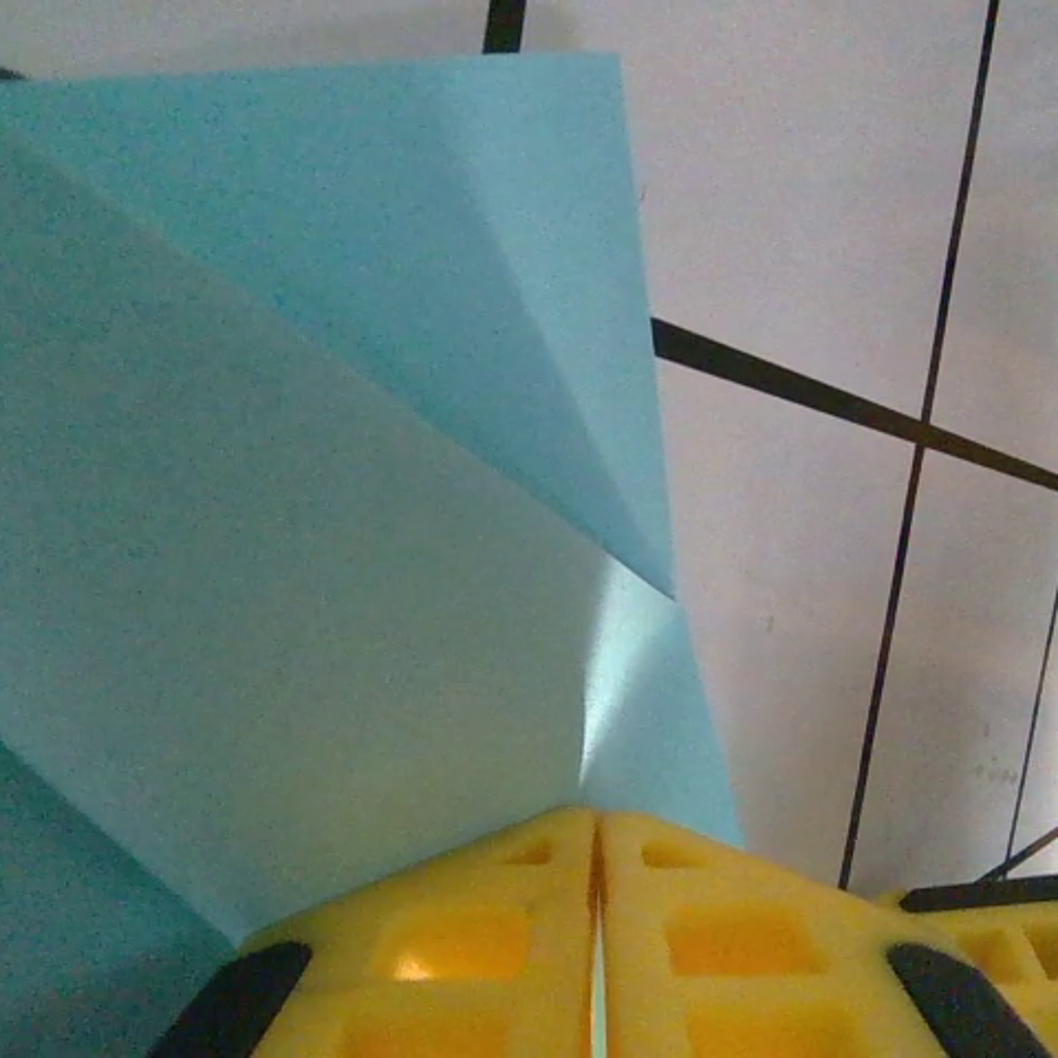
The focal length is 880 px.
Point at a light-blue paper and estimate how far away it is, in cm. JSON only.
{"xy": [274, 516], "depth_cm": 6.4}
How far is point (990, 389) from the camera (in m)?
0.169
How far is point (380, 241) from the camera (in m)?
0.068
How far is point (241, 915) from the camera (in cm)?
6.7
